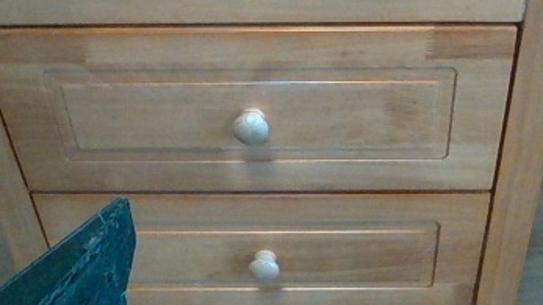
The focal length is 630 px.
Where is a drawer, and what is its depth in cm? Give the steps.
Location: (113, 110)
Edge pixels: (2, 111), (505, 107)
Size in the image = √((505 - 2)² + (111 - 107)²) = 503 px
Actual size ≈ 36.6 cm
Depth = focal length · actual size / size in the image = 630 · 36.6 / 503 = 45.8 cm
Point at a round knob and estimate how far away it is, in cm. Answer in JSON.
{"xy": [252, 129], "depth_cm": 43.9}
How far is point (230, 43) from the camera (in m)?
0.423
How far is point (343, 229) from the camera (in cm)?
51.8
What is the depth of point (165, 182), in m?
0.489
